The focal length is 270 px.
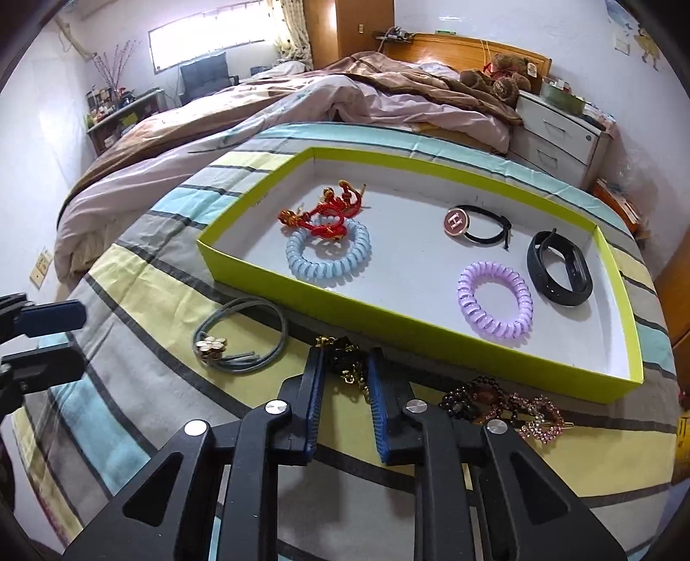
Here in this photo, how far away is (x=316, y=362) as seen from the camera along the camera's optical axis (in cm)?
10.5

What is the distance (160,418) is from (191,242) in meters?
0.140

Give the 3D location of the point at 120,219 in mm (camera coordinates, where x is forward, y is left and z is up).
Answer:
(456, 535, 168)

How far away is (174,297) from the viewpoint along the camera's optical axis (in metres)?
0.157

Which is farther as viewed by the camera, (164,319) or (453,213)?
(453,213)

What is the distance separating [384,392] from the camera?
8.7 cm

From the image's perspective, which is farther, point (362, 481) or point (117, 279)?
point (117, 279)

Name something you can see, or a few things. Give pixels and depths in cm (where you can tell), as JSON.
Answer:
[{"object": "black band", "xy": [559, 268]}, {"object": "purple coil", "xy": [496, 298], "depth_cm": 14.3}, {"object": "round charm", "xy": [457, 222], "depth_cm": 17.3}, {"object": "red knotted ornament", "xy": [324, 214], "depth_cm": 19.0}, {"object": "blue coil", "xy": [328, 255], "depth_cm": 17.1}, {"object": "lime tray", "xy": [388, 322], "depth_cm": 11.2}]

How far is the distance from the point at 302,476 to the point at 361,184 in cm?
22.3

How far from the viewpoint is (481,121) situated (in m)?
0.736

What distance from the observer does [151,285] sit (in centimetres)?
16.5

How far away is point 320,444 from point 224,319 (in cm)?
9.0

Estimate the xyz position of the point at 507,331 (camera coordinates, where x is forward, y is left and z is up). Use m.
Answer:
(0.123, -0.089, -0.022)

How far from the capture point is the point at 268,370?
0.417 feet

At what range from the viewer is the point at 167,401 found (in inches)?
4.44

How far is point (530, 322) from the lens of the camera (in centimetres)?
12.5

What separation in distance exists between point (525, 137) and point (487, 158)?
927 millimetres

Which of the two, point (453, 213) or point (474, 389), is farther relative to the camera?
point (453, 213)
